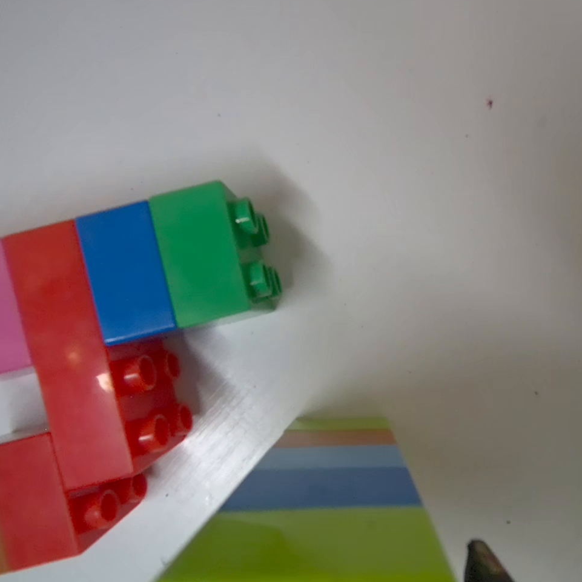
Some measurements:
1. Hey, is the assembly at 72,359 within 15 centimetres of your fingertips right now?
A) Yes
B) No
A
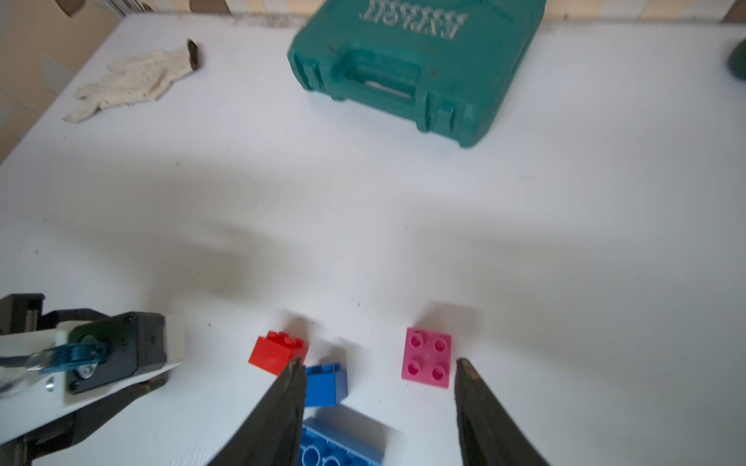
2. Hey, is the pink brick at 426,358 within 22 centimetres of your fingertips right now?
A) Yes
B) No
A
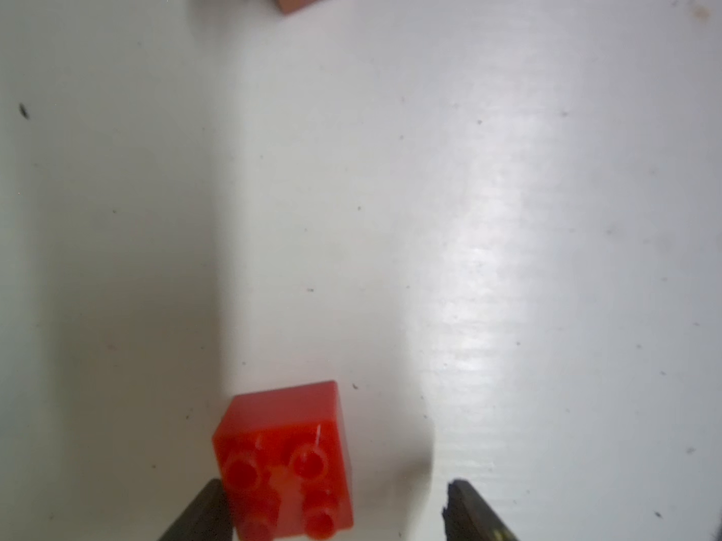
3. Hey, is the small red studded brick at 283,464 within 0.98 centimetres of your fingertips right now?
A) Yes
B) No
B
